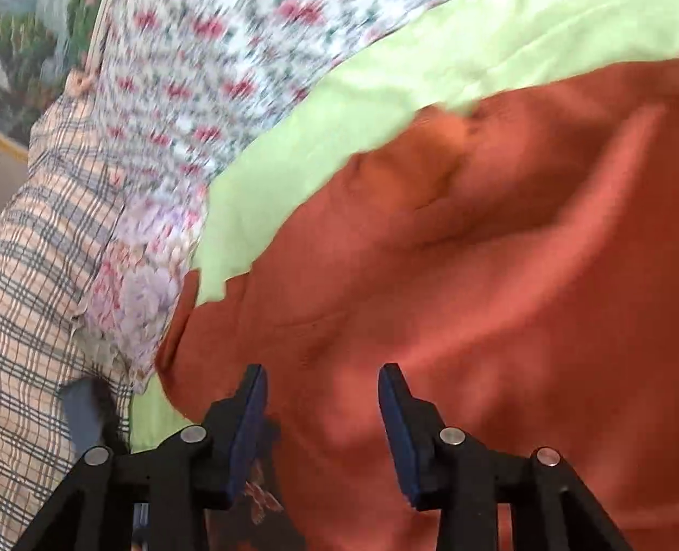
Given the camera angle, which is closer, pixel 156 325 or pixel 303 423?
pixel 303 423

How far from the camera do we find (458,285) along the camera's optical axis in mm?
167

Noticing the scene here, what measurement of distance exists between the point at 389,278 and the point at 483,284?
2.85 inches

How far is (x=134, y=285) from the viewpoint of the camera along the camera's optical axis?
1.909 ft

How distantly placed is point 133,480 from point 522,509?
0.319 ft

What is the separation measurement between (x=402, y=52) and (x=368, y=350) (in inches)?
12.13

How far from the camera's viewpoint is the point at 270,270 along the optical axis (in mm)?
319

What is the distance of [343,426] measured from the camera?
172 mm

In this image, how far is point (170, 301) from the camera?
0.619m

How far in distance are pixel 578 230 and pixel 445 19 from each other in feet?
0.892

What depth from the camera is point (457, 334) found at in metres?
0.158

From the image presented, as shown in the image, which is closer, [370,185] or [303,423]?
[303,423]

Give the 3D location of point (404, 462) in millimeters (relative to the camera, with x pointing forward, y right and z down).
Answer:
(79, 18, 51)

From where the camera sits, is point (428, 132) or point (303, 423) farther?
point (428, 132)

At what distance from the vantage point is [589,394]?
0.337ft

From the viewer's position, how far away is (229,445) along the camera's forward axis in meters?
0.073

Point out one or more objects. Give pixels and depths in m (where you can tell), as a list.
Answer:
- plaid pillow (8, 318)
- sweater (515, 308): 0.146 m
- flowered pillow (139, 275): 0.588 m

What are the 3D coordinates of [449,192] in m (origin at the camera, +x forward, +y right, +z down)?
(0.213, 0.075, -0.056)
